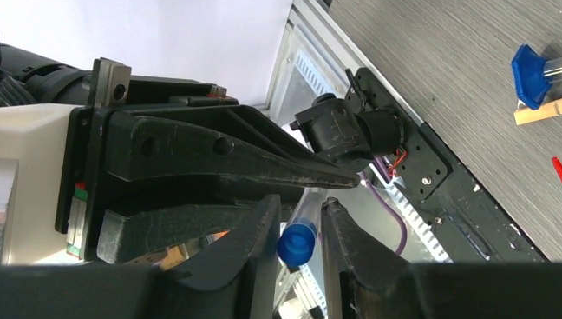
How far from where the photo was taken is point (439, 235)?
1.543 ft

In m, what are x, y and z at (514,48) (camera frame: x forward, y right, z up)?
(0.343, 0.226, 0.107)

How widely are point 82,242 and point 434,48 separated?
0.41 metres

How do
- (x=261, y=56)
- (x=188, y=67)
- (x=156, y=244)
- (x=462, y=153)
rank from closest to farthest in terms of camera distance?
1. (x=156, y=244)
2. (x=462, y=153)
3. (x=188, y=67)
4. (x=261, y=56)

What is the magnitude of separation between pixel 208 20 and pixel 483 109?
1.442ft

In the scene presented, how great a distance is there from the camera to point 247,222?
0.355 feet

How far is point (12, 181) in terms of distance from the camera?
0.354ft

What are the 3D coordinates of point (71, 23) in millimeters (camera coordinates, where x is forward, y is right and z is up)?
(522, -284, 186)

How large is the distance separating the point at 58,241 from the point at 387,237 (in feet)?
1.61

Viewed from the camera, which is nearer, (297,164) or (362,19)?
(297,164)

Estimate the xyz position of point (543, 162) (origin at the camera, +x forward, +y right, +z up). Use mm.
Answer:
(342, 253, -3)

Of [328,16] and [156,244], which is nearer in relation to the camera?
[156,244]

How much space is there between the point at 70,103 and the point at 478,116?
1.246 feet

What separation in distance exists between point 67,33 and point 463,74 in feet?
1.71

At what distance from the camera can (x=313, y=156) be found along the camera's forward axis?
7.93 inches

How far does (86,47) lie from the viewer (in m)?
0.56

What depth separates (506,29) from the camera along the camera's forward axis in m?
0.35

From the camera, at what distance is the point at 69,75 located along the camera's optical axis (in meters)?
0.18

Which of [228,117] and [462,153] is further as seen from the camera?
[462,153]

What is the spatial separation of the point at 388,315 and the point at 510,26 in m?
0.39

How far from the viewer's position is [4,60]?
189mm

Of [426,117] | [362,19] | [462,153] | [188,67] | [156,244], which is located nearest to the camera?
[156,244]

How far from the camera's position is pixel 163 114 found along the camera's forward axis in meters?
0.15
